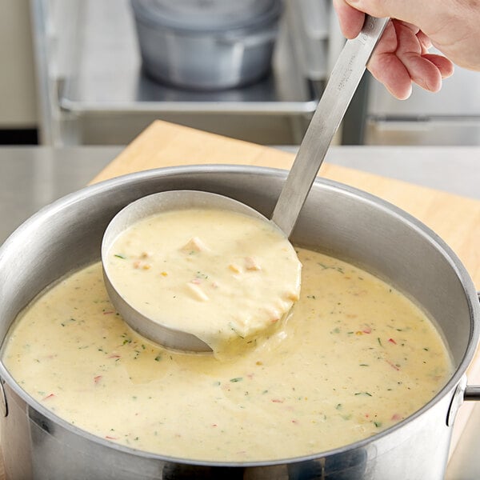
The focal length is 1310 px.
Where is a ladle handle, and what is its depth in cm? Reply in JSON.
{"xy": [326, 122], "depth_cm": 83.8}
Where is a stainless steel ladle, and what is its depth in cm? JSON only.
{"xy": [286, 198], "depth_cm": 87.1}
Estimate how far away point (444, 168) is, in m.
1.12
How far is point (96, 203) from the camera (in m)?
0.88
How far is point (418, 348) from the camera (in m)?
0.85
